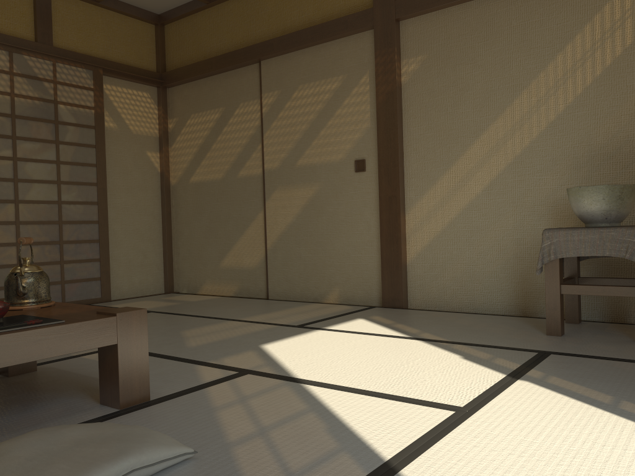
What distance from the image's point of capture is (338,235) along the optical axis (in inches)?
184

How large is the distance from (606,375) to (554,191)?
168 centimetres

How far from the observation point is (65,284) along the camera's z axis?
499 centimetres

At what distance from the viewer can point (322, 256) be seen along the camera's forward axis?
188 inches

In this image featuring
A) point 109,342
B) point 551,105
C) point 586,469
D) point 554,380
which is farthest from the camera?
point 551,105

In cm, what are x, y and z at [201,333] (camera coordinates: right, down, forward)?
(-73, 60, 346)

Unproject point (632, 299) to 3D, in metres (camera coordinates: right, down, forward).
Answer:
(1.93, 0.38, 3.37)

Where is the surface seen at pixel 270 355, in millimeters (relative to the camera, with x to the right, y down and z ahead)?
(-240, 594, 2779)

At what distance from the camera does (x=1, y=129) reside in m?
4.57

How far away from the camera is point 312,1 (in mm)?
4751

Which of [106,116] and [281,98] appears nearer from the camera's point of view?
[281,98]

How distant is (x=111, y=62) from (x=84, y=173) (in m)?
1.18

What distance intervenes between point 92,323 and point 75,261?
3.48 metres

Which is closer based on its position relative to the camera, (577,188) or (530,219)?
(577,188)

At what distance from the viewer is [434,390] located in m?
2.09

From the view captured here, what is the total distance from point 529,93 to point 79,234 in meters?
4.01

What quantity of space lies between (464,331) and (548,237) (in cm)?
72

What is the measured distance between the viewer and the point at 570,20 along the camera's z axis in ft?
11.6

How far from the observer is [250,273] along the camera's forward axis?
534cm

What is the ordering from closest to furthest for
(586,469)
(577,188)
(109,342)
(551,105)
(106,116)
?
(586,469) → (109,342) → (577,188) → (551,105) → (106,116)

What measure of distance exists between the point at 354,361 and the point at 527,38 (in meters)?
2.53

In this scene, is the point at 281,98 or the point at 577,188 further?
the point at 281,98

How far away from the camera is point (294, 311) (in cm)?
426
